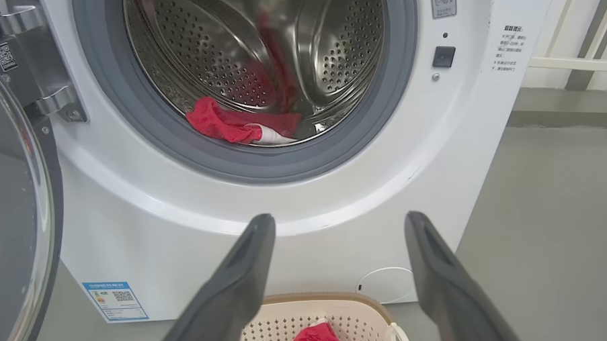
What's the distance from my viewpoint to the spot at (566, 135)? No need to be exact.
1034 mm.
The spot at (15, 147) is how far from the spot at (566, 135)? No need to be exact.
1367 mm.
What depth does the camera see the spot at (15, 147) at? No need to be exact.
213 mm.
